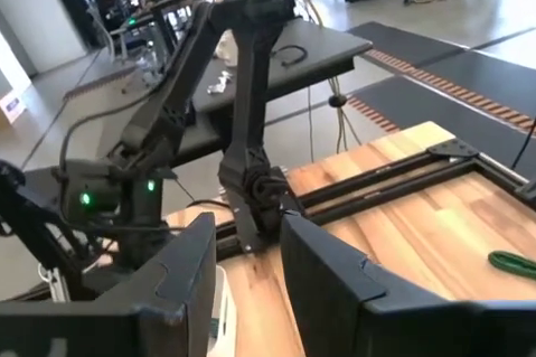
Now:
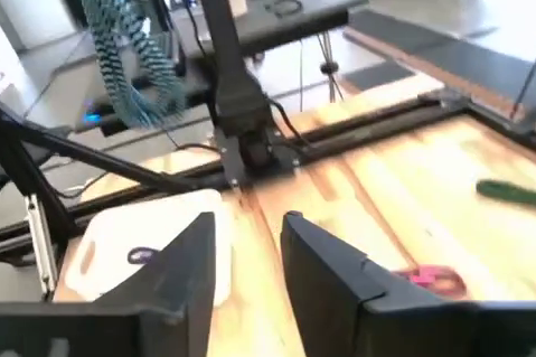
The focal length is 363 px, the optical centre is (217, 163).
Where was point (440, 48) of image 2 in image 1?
[449, 60]
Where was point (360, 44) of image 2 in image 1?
[366, 58]
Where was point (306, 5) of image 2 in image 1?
[310, 51]
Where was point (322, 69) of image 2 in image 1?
[331, 103]
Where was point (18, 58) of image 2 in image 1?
[31, 83]
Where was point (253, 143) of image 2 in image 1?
[265, 210]
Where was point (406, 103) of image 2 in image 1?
[415, 157]
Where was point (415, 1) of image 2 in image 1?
[421, 11]
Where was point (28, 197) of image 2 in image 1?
[51, 271]
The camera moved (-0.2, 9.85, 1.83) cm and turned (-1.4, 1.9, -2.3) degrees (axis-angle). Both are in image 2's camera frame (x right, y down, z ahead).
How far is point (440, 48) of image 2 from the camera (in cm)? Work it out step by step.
Match in image 1: (449, 60)
Lens distortion: small
With the camera's turn undone = (449, 60) rotated by (1.4, -1.9, 2.3) degrees = (438, 62)
Parallax in y = 62 - 48 = 14 px
Pixels from centre = 62 - 163 = -101 px
Depth = (focal length * move down - pixels from centre * move ahead) / parallax = (363 * 9.85 - (-101) * 1.83) / 14 = (3575.55 - (-184.83)) / 14 = 3760.38 / 14 = 268.6 cm
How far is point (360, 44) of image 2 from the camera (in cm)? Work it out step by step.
Match in image 1: (366, 58)
Lens distortion: small
With the camera's turn undone = (366, 58) rotated by (1.4, -1.9, 2.3) degrees = (357, 56)
Parallax in y = 56 - 44 = 12 px
Pixels from centre = 56 - 163 = -107 px
Depth = (focal length * move down - pixels from centre * move ahead) / parallax = (363 * 9.85 - (-107) * 1.83) / 12 = (3575.55 - (-195.81)) / 12 = 3771.36 / 12 = 314.3 cm
